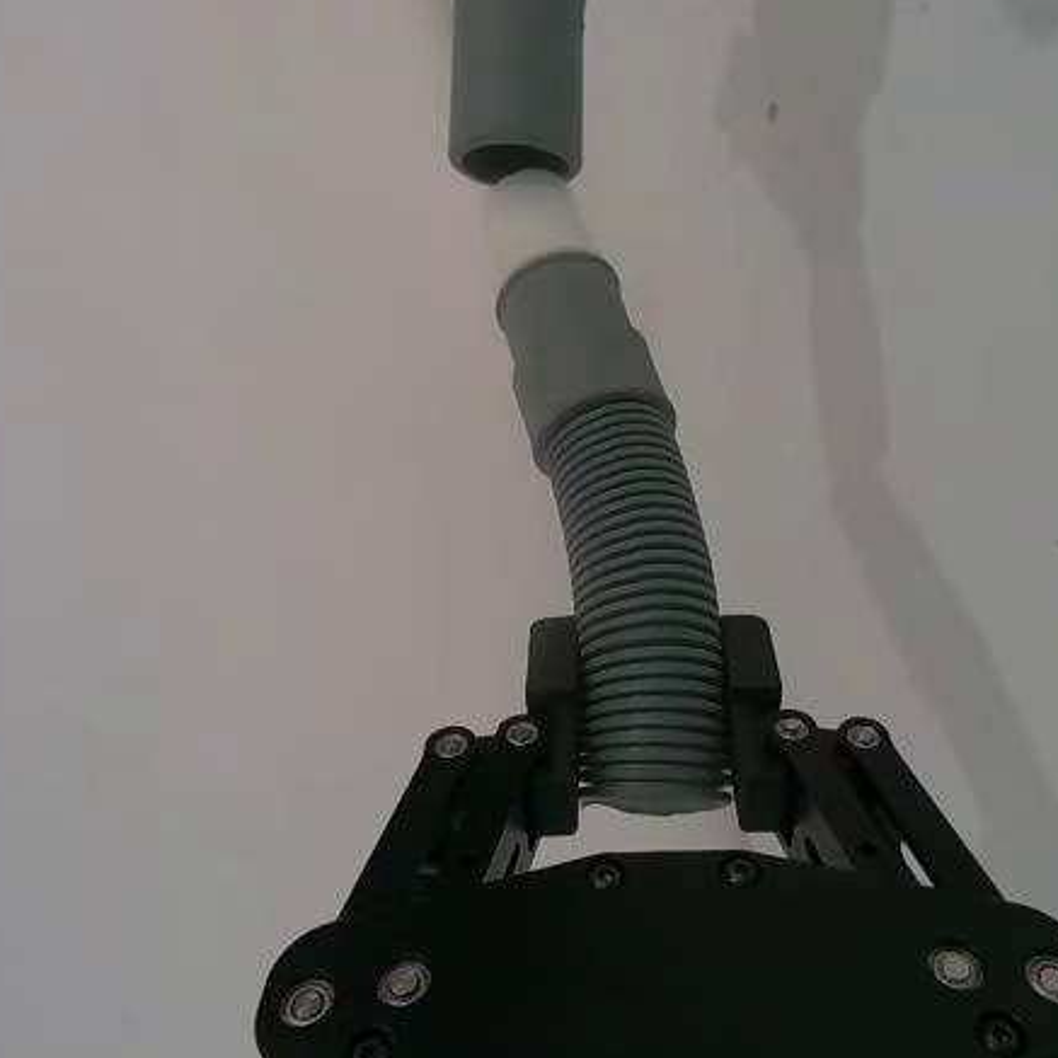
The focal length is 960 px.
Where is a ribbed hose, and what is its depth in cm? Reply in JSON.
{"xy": [642, 587], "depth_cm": 16.4}
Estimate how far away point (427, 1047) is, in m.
0.093
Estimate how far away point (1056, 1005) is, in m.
0.096
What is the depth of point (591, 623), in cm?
16.5
